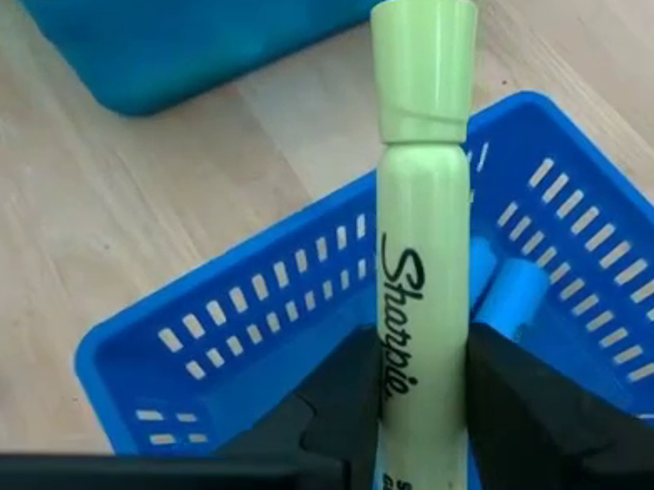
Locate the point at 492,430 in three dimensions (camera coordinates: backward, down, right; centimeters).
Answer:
(-8.3, 2.9, 2.6)

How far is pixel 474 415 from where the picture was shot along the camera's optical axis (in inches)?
3.60

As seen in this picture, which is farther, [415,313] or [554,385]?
[415,313]

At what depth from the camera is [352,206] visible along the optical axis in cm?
15.8

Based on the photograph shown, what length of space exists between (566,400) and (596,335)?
0.131 meters

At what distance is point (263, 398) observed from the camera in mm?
181

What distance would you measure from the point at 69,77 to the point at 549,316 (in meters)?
0.215

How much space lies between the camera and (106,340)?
135mm

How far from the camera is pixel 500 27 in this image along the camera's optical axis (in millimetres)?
256

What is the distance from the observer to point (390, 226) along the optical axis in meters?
0.096

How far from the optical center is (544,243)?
18.6 cm

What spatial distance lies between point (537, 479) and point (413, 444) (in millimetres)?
34

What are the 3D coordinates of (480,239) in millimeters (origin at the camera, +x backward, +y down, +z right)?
(-191, -2, 55)

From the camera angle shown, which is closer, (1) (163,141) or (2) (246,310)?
(2) (246,310)

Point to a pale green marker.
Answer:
[422, 199]

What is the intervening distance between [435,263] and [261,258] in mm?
67

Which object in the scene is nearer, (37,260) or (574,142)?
(574,142)

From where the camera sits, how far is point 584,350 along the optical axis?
188 millimetres
